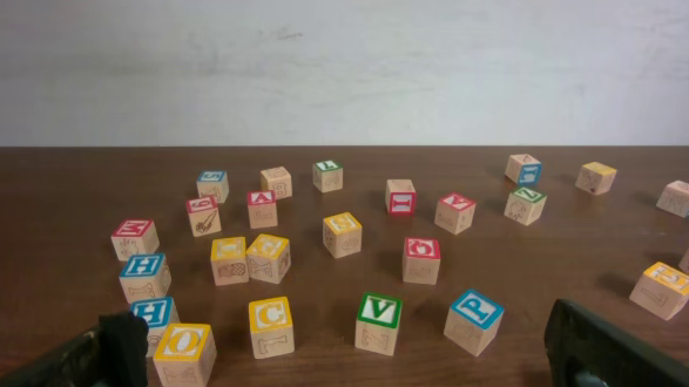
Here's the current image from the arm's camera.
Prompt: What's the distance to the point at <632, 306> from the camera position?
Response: The camera is separated from the point at <632, 306> by 0.336 m.

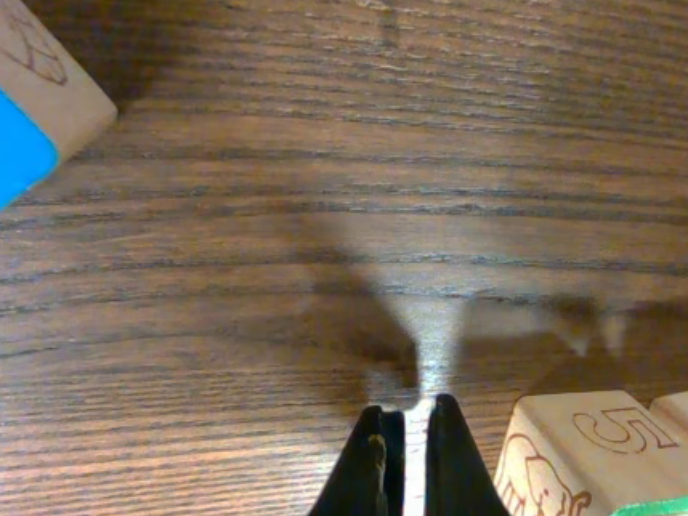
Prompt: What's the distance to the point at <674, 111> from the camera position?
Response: The camera is separated from the point at <674, 111> by 0.093 m.

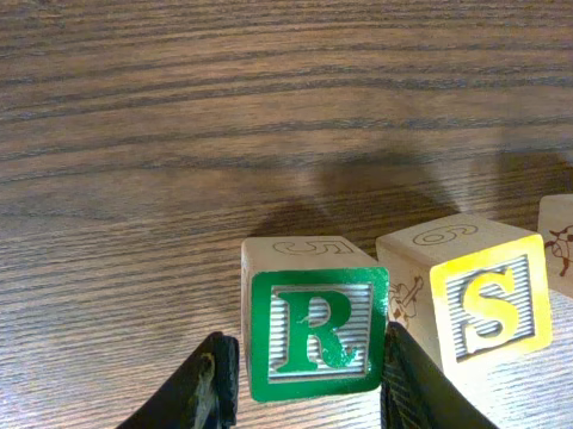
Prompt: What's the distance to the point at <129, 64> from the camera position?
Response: The camera is separated from the point at <129, 64> by 0.098 m.

